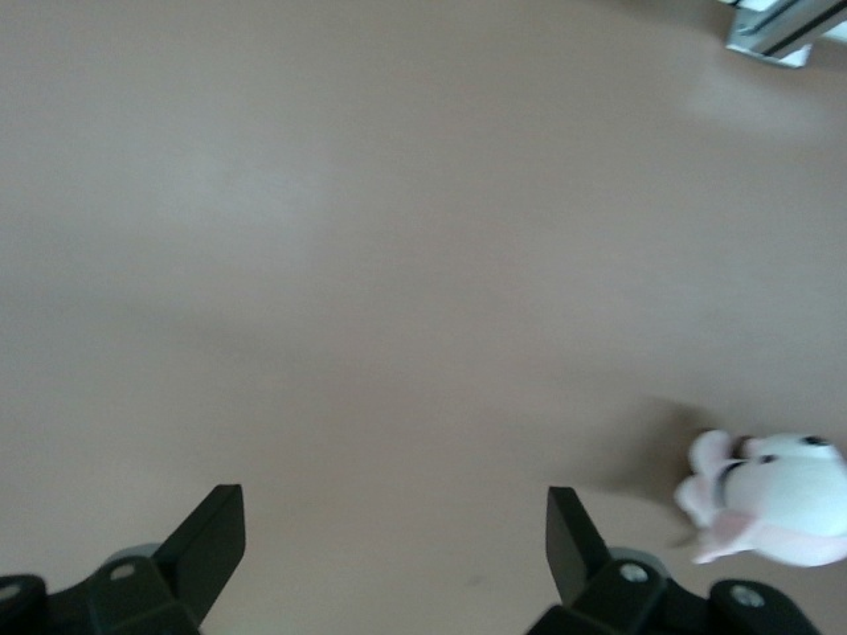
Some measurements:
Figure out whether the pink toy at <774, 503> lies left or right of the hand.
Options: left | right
right
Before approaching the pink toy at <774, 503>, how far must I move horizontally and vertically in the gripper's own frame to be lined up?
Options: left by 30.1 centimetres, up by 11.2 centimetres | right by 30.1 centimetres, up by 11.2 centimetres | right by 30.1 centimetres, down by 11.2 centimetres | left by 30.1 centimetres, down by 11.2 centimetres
right by 30.1 centimetres, down by 11.2 centimetres
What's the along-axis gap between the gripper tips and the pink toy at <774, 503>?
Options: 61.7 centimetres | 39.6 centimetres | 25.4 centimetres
25.4 centimetres
